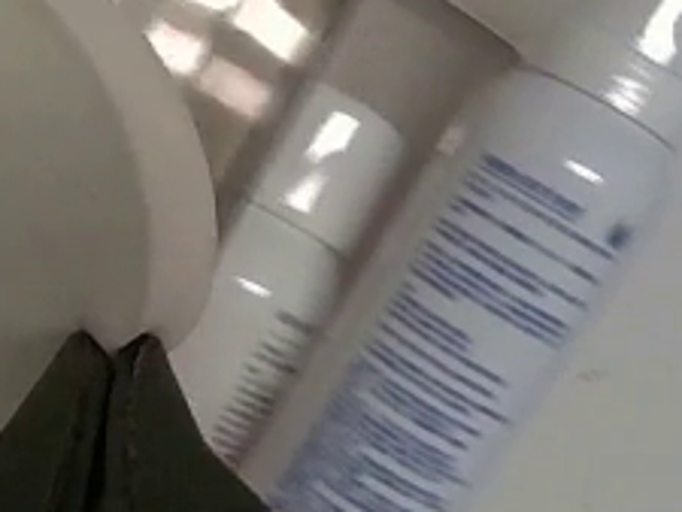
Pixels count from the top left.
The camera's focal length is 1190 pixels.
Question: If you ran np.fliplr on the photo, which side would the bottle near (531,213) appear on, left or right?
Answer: left

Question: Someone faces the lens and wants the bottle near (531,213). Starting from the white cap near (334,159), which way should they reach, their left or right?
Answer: left

